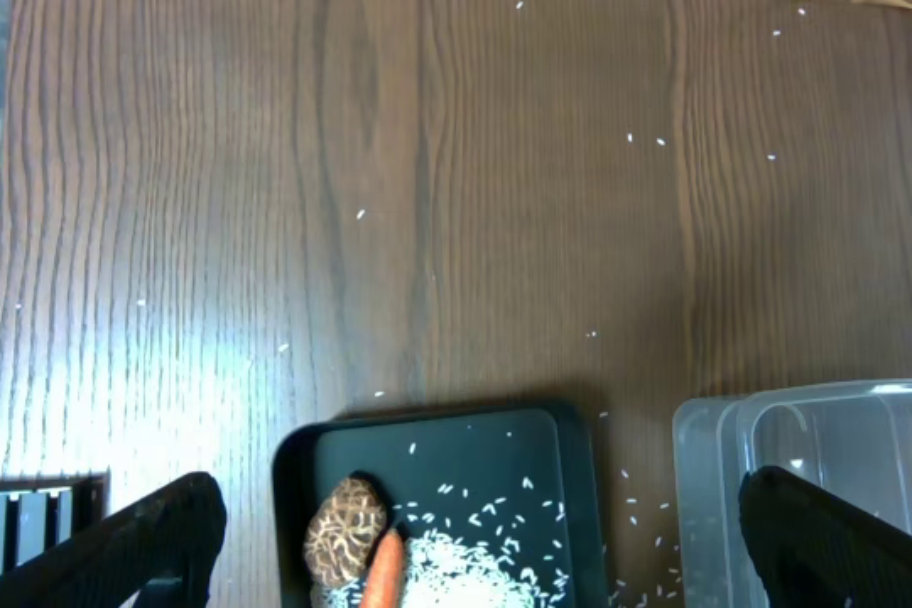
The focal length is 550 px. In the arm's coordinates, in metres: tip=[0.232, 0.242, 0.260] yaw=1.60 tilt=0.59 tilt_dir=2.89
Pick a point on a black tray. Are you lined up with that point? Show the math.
Black tray: pixel (485, 448)
Spot straight below the gripper: (406, 400)
Gap right in the picture: about 0.053 m
Gap up in the picture: about -0.032 m
Picture right, in the arm's axes = (cos(yaw), sin(yaw)) = (cos(1.60), sin(1.60)) = (-0.029, 1.000)
Picture up, in the arm's axes = (-sin(yaw), cos(yaw)) = (-1.000, -0.029)
Move = gap right * picture right + gap up * picture up = 0.053 * (-0.029, 1.000) + (-0.032) * (-1.000, -0.029) = (0.030, 0.054) m
Target = tip + move = (0.232, 0.242) + (0.030, 0.054) = (0.262, 0.296) m
Length of the move = sqrt(0.030^2 + 0.054^2) = 0.062 m
Lined up (within 0.02 m)? 0.062 >= 0.02, so no
